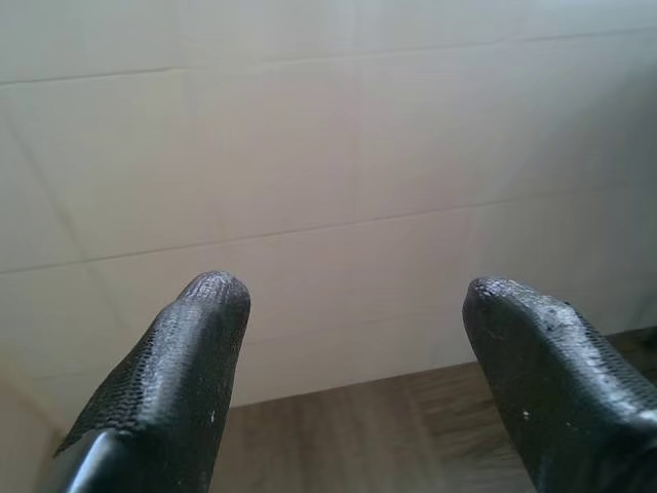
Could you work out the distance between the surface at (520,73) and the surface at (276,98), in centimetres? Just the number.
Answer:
31
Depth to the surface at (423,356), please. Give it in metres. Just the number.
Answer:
0.93
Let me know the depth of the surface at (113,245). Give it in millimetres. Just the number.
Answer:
595
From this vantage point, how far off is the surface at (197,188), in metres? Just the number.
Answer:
0.55
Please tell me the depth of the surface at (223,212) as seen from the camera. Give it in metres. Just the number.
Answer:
0.59
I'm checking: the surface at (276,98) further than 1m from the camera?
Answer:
No
